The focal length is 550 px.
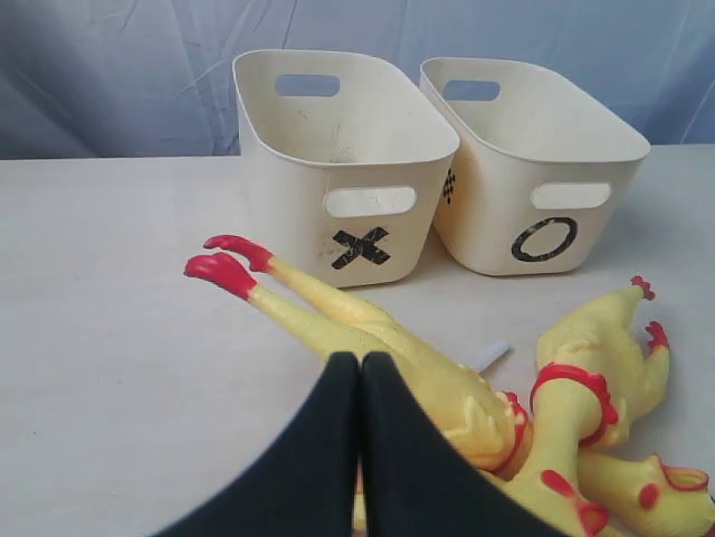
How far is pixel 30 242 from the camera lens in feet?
1.713

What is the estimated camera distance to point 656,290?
59.1 cm

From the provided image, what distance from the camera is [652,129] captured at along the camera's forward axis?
3.491 ft

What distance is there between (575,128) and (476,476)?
615 mm

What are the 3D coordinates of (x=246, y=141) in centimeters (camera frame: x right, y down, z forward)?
(-10.1, -9.3, 50.7)

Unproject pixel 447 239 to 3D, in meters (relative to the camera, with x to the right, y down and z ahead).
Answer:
(0.096, -0.003, 0.580)

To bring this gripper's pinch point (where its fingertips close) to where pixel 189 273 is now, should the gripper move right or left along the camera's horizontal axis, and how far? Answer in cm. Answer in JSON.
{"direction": "left", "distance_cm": 9.6}

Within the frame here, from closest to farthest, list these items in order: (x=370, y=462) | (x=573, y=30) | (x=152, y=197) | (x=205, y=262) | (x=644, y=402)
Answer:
(x=370, y=462), (x=205, y=262), (x=644, y=402), (x=152, y=197), (x=573, y=30)

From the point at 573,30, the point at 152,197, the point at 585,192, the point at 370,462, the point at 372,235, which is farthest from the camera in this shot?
the point at 573,30

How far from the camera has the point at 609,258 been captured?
2.050 feet

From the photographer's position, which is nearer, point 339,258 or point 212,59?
point 339,258

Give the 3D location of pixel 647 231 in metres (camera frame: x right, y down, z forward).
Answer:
(0.359, -0.015, 0.684)

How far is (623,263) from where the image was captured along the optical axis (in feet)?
2.043

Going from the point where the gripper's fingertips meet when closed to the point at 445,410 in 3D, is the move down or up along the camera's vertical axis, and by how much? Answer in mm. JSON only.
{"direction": "down", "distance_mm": 63}

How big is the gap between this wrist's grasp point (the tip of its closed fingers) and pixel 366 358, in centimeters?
1.3

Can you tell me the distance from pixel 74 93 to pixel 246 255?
596 mm

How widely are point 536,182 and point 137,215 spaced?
0.396 meters

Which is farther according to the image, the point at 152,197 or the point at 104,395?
the point at 152,197

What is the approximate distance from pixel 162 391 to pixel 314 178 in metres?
0.195

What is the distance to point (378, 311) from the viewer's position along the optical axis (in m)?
0.355

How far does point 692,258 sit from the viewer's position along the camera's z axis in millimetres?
647

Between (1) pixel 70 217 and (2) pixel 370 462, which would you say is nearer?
(2) pixel 370 462

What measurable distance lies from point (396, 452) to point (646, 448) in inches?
17.08

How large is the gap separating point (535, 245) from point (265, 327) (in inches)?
10.74

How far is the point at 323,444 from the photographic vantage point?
7.9 centimetres

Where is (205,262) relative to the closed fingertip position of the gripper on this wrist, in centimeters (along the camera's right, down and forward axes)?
(-8.8, -2.1, 19.4)

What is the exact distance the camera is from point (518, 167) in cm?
48.1
